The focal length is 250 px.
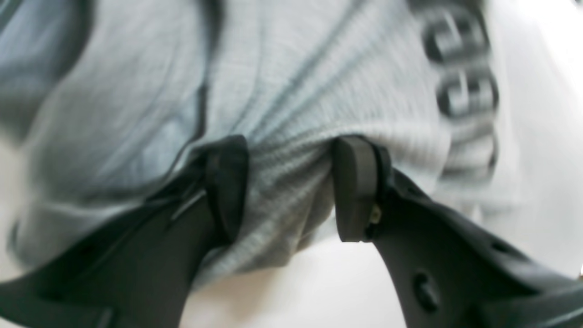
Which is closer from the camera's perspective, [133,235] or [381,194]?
[133,235]

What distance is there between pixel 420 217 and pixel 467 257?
0.02 metres

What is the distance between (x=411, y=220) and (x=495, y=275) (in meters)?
0.03

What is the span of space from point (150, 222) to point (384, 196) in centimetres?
7.0

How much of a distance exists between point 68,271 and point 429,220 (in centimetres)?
8.5

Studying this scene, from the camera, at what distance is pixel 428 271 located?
2.68 inches

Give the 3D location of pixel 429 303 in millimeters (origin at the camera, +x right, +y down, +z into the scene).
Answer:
(37, 38, 68)

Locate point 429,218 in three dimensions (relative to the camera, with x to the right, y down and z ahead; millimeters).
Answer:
(36, 14, 67)

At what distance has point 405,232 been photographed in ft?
0.25

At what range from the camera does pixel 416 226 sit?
72 millimetres

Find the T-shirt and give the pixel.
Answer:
[296,90]

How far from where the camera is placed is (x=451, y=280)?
0.06 m

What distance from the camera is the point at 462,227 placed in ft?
0.20

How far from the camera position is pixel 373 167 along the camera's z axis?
0.275ft

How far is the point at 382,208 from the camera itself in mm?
85

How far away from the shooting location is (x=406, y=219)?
0.08 meters
